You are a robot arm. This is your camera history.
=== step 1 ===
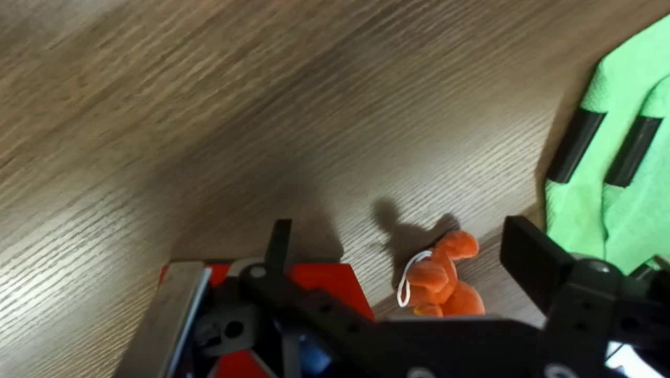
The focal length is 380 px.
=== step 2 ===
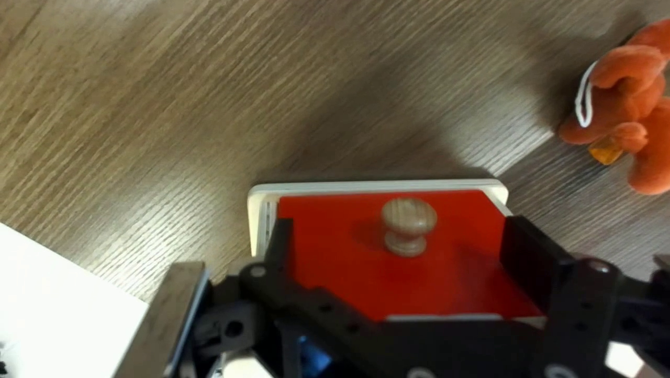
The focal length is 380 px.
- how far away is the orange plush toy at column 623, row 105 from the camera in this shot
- approximately 17.5 cm
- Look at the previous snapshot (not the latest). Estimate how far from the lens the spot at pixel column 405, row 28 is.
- approximately 18.8 cm
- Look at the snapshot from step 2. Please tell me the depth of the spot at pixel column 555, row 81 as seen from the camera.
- approximately 19.7 cm
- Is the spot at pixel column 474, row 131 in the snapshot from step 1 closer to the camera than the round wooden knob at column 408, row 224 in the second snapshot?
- no
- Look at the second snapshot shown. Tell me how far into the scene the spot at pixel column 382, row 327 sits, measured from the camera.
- approximately 8.5 cm
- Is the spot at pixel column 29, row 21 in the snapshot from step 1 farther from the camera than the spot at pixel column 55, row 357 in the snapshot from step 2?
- no
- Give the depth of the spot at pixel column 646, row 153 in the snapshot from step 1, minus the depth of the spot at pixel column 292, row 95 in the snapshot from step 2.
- 6.1 cm
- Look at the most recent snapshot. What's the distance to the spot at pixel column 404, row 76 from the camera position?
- approximately 18.9 cm
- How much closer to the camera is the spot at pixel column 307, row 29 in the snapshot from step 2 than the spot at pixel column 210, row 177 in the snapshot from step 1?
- 3.0 cm
